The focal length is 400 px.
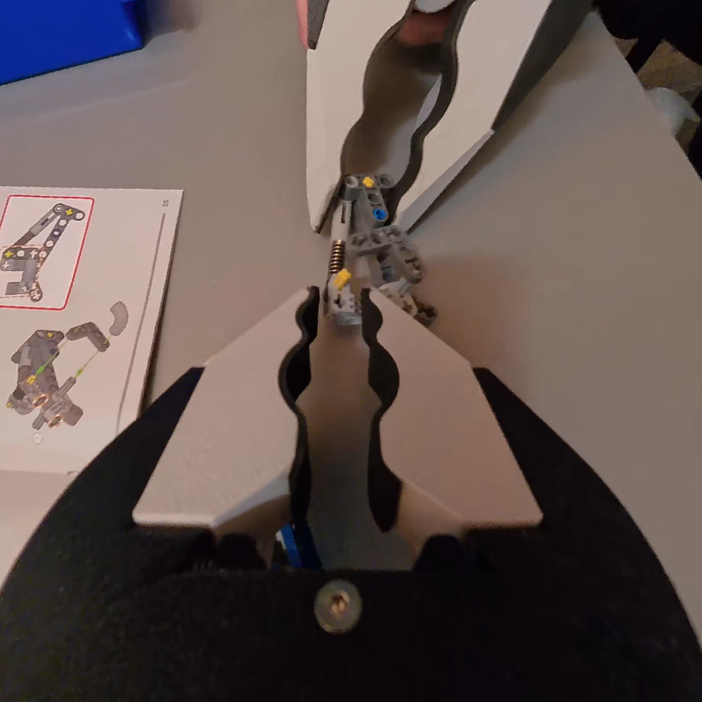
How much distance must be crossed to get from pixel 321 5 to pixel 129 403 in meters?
0.16

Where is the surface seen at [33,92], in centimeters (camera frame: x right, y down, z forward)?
(-17.1, -13.9, 20.3)

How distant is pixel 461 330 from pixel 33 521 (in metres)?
0.19

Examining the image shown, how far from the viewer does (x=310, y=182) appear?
0.511 ft

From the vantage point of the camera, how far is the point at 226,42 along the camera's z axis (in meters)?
0.21

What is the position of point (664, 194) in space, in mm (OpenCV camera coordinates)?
(146, -74, 186)

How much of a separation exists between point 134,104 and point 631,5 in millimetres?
273

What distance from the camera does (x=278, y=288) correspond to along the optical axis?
180 mm

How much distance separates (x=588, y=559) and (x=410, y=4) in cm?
15.7

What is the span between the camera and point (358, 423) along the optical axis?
0.550 ft

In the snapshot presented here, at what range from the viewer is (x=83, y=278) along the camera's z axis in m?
0.18

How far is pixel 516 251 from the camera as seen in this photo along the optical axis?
18.2 centimetres

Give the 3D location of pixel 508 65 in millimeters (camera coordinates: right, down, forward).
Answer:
(55, -100, 136)

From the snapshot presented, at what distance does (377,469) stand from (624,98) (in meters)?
0.23

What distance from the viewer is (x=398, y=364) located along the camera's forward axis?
0.10 metres

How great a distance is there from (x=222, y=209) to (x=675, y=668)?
20.2cm

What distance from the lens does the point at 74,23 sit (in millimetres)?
185

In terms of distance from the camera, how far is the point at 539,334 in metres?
0.17
